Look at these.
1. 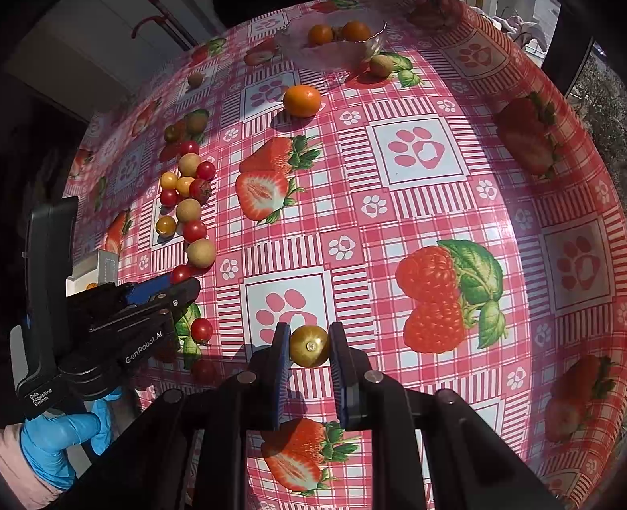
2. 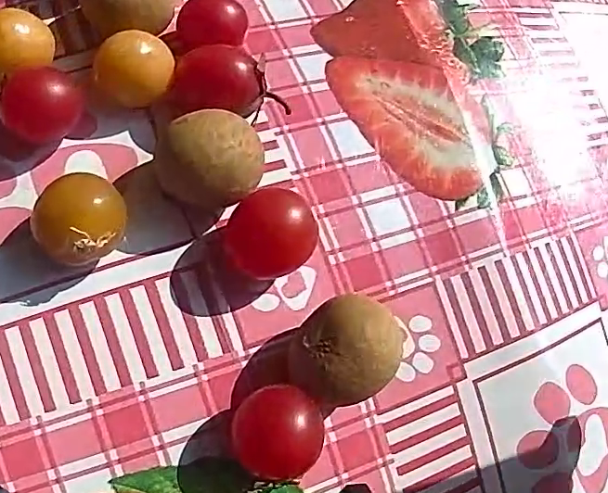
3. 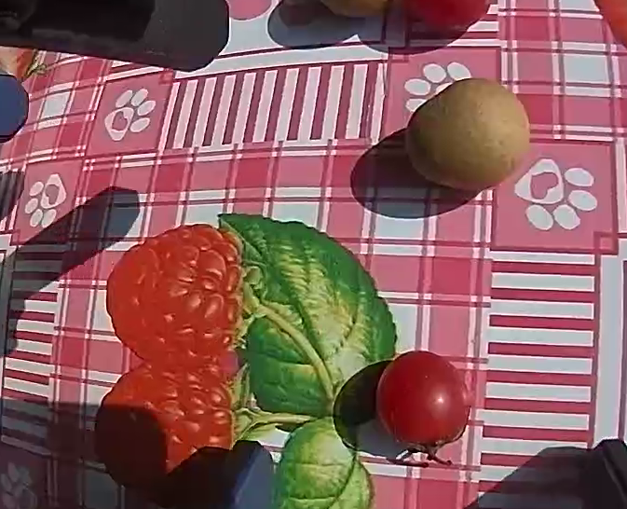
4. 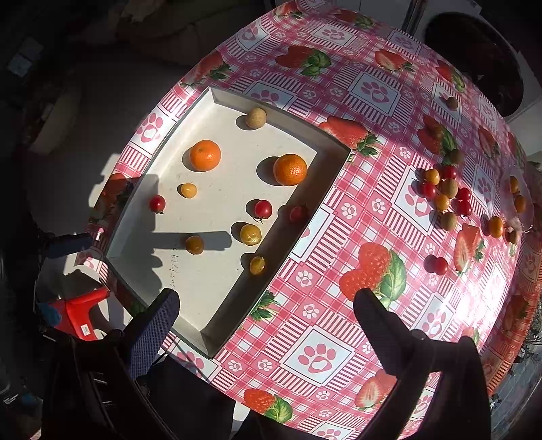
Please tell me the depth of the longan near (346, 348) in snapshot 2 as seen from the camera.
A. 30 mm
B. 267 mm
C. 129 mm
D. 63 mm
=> C.
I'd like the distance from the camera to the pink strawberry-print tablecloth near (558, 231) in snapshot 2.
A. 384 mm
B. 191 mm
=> B.
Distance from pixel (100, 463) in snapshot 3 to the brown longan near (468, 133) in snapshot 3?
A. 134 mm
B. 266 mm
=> A.
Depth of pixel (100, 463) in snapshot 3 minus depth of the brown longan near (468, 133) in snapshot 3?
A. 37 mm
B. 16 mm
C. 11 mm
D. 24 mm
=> A.
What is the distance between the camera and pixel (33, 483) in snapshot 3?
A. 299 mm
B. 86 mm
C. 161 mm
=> C.
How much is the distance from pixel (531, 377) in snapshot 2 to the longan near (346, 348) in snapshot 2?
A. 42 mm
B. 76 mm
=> B.
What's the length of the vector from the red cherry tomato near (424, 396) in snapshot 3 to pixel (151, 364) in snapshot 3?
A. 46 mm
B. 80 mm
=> B.
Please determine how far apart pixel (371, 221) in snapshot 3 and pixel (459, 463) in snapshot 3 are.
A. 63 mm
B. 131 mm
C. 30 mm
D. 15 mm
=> A.
